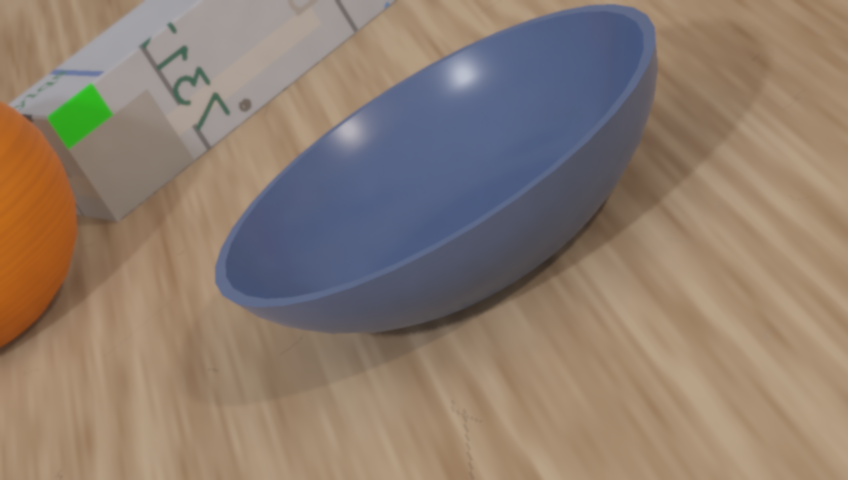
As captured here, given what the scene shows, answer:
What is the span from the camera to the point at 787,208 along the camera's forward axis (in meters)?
0.544

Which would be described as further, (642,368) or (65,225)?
(65,225)

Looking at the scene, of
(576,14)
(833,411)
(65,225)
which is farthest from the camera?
(65,225)

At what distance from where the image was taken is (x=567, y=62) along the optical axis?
635 mm

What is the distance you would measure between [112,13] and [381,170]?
0.403 meters

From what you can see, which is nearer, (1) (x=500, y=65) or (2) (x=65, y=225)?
(1) (x=500, y=65)

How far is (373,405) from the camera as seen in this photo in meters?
0.572

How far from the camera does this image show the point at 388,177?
2.132 feet

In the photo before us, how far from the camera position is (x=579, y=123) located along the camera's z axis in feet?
2.059

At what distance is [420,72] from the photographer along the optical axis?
65.6 centimetres

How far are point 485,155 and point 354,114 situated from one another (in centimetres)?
3.6

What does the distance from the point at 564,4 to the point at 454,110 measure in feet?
0.316

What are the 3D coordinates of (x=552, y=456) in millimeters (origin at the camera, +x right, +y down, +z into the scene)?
(25, 42, 505)

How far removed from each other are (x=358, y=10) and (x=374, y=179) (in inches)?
7.16

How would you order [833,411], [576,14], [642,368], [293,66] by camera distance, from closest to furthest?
[833,411]
[642,368]
[576,14]
[293,66]

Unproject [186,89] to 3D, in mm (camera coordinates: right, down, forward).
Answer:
(-73, -46, 795)

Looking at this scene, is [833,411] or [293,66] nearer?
[833,411]

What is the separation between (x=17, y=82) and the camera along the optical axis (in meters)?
1.017

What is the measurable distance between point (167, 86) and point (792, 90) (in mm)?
256

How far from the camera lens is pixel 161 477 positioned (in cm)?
60.2

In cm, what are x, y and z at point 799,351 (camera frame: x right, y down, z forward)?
(7.1, 2.1, 48.8)

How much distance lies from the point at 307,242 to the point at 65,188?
0.127 metres

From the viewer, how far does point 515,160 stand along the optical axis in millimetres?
638
